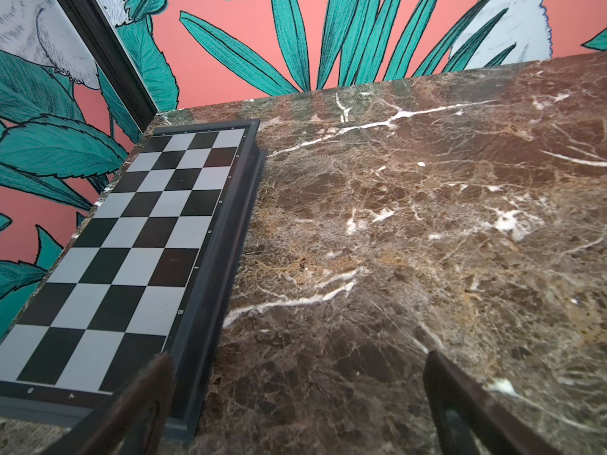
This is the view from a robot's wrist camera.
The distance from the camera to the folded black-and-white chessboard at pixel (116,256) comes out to 18.2 centimetres.
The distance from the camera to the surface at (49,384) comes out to 13.6 centimetres.
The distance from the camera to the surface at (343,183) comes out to 25.0 centimetres.
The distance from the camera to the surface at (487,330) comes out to 16.0 centimetres.
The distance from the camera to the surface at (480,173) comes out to 23.4 centimetres.
